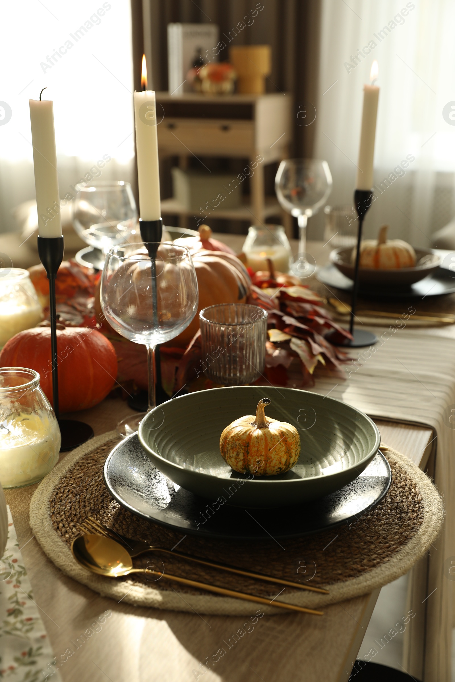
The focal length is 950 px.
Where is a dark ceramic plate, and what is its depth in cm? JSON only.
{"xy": [226, 517], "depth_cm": 81.6}
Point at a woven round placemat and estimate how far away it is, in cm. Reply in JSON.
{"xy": [279, 558], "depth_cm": 79.0}
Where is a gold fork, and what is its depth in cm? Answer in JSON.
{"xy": [146, 547], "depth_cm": 79.5}
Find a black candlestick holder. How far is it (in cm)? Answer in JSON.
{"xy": [52, 265], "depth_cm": 100.6}
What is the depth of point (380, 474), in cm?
86.3
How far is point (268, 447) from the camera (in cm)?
84.1
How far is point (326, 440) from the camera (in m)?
0.905
